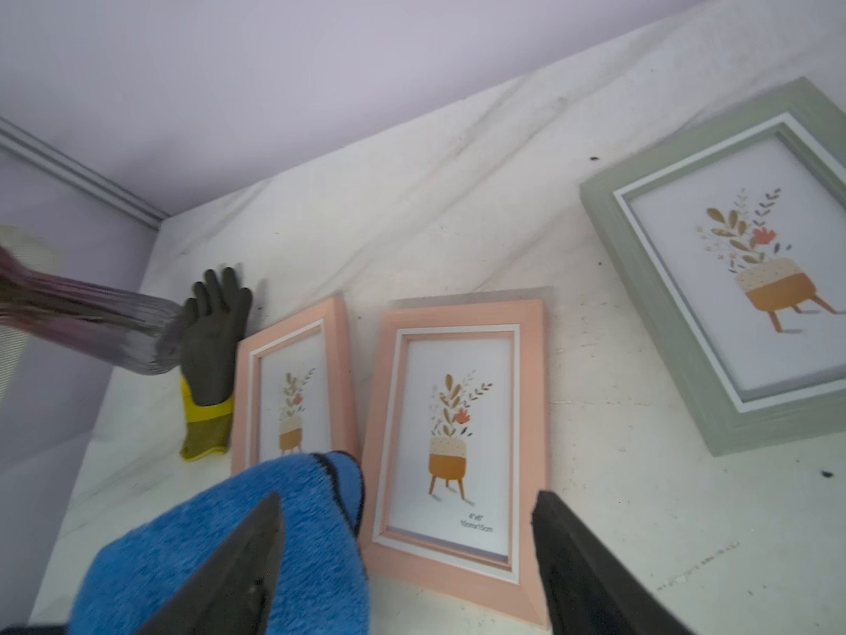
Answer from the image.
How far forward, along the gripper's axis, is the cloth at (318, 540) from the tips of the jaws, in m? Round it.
0.04
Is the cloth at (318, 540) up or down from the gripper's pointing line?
down
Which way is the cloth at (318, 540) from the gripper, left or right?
left
